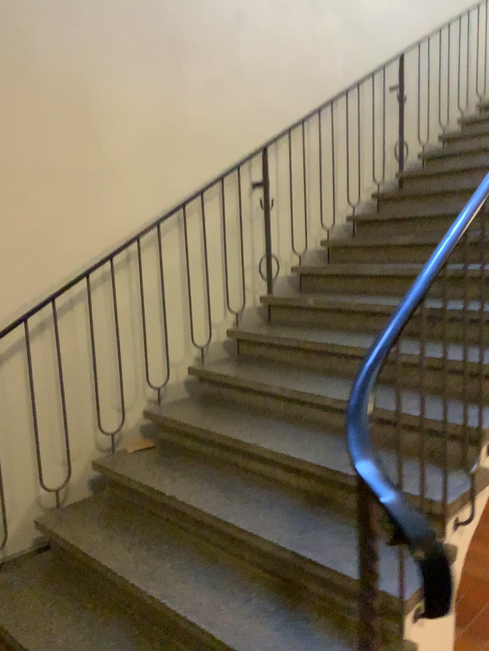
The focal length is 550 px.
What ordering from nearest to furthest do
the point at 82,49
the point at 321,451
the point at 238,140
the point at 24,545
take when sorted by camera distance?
1. the point at 321,451
2. the point at 24,545
3. the point at 82,49
4. the point at 238,140

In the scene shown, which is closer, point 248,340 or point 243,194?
point 248,340

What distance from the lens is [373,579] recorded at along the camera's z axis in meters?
1.02

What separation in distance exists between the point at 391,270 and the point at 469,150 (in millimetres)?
1533

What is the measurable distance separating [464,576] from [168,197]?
2450 millimetres

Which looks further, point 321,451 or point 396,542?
point 321,451

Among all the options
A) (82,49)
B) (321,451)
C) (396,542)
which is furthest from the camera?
(82,49)

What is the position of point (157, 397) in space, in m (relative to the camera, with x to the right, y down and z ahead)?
(-0.49, 0.40, 3.09)

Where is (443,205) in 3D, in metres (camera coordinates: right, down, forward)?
(1.31, -0.79, 3.61)

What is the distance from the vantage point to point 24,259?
2541 millimetres

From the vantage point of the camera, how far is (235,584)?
1.86 m

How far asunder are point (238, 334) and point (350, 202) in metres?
1.65

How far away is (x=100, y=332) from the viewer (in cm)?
285

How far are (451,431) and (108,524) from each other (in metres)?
1.43

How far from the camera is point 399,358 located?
2306 mm

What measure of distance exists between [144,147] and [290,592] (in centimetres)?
225

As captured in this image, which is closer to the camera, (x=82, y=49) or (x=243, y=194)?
(x=82, y=49)

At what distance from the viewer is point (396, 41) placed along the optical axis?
442 cm

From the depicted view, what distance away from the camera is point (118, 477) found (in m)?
2.54

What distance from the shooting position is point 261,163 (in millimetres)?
3555

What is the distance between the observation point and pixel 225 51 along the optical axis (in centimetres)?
326

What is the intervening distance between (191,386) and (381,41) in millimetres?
3158

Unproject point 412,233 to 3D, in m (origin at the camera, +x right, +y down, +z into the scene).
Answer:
(1.05, -0.58, 3.45)
